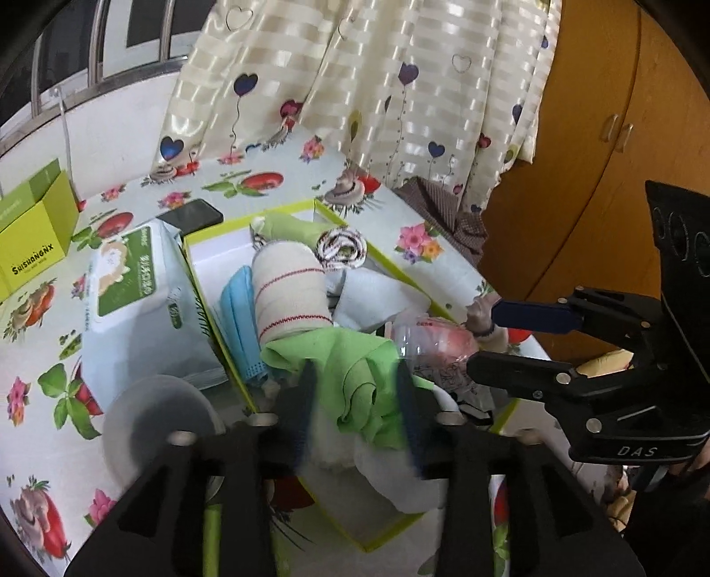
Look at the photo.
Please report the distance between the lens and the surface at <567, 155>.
55.2 centimetres
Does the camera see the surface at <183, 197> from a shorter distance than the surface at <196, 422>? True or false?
false
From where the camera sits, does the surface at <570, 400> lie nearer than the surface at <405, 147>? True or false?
true
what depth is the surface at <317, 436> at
14.0 centimetres
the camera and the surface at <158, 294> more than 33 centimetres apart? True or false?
false
